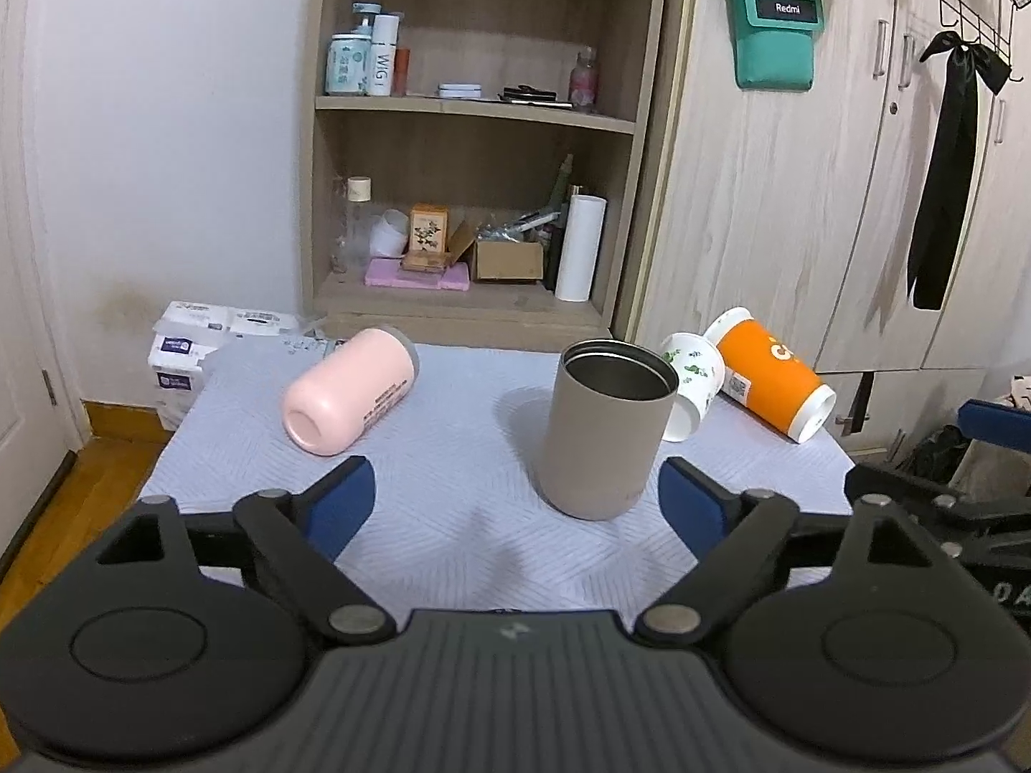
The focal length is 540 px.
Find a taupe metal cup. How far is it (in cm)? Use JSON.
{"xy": [613, 458], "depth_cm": 31.3}
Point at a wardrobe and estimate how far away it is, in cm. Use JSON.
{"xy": [789, 202], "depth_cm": 73.0}
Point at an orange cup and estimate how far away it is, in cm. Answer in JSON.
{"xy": [769, 380], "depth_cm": 45.6}
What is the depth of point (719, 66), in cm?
62.9
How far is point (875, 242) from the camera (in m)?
0.774
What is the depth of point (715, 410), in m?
0.487
